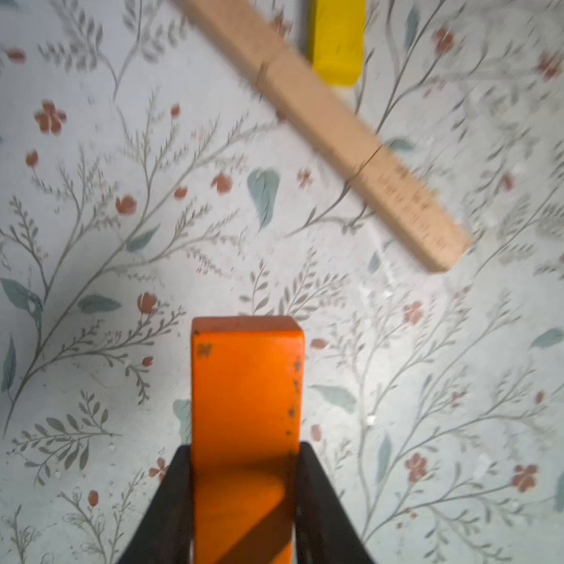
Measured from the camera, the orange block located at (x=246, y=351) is 6.6 cm away.
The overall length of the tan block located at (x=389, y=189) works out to 7.3 cm.
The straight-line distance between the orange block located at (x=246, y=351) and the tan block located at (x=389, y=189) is 15.3 cm.
